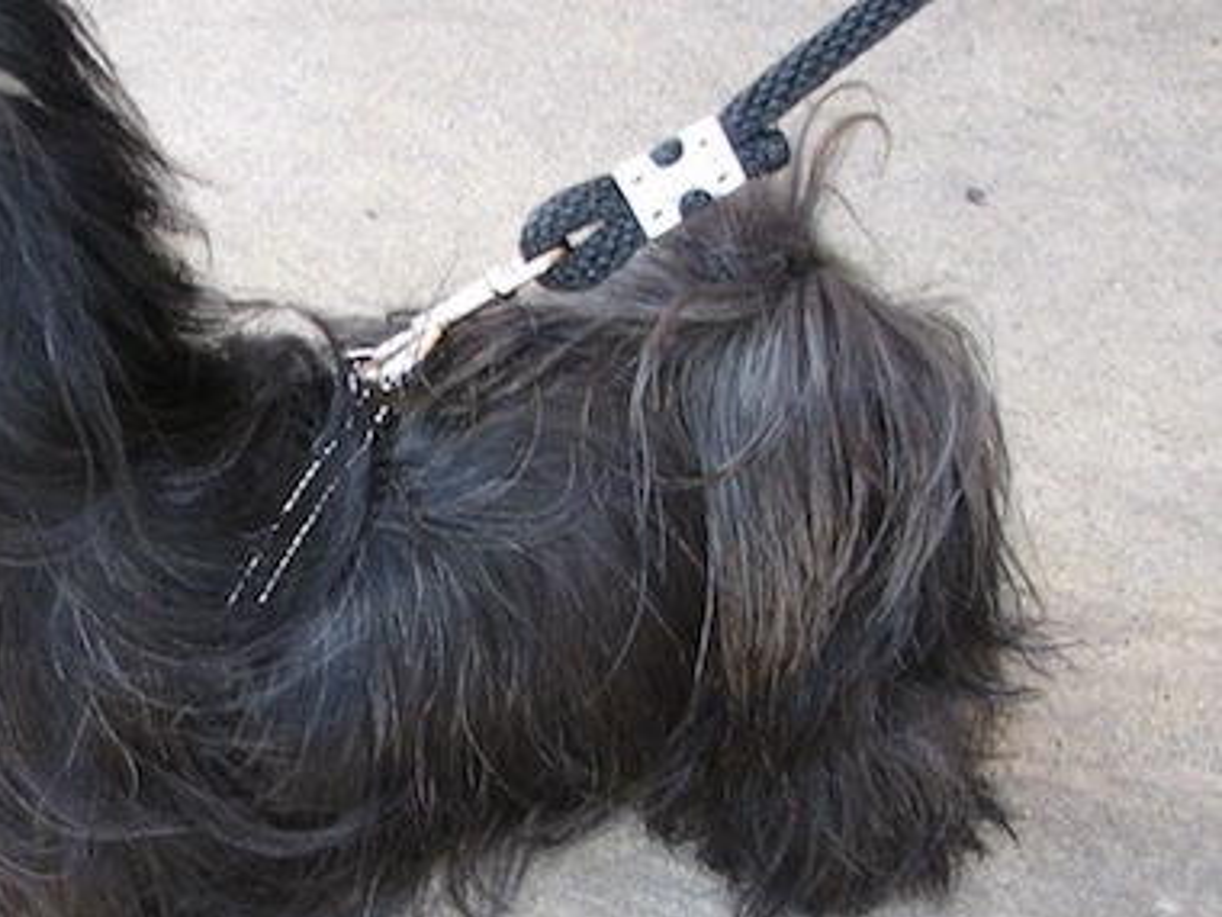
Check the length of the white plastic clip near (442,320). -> around 7.1 centimetres
